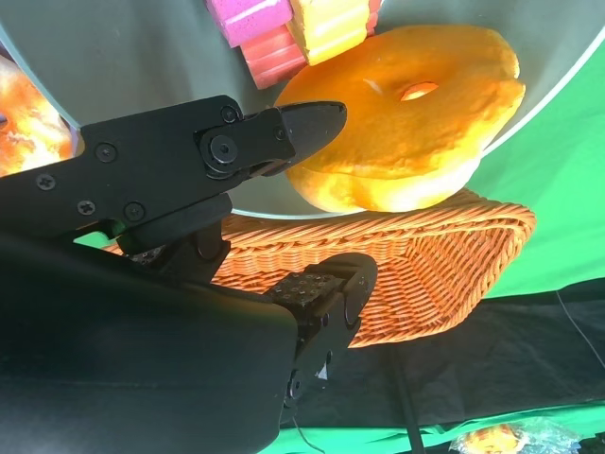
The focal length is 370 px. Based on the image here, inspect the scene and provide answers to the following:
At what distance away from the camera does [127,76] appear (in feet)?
0.488

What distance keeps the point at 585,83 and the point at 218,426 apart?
0.326 meters

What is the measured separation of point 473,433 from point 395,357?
239mm

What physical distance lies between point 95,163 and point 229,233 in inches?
5.75

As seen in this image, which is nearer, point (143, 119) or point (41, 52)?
point (143, 119)

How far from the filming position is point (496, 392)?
30.93 inches

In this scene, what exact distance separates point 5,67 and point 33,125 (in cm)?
3.5

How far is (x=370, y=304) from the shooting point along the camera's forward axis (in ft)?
1.212

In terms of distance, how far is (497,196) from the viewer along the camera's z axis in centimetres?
34.5

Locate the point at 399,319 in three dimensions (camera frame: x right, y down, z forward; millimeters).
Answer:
(92, 93, 365)

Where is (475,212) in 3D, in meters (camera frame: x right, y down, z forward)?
(0.104, -0.009, 0.225)

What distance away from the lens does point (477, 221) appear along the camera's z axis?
0.749 feet

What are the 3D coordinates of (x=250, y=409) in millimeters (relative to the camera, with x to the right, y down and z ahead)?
(-11, 36, 72)

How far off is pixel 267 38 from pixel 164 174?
112 mm

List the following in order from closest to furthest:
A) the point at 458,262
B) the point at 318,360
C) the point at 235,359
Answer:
the point at 235,359, the point at 318,360, the point at 458,262

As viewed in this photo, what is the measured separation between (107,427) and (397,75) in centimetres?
15.2

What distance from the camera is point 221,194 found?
8.5 cm

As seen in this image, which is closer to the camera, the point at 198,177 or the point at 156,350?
the point at 156,350

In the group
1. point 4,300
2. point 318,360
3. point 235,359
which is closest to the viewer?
point 4,300

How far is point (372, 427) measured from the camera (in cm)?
74.1

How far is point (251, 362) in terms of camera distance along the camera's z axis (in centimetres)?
7.1

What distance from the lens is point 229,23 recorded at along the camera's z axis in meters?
0.141

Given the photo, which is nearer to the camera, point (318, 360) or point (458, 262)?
point (318, 360)
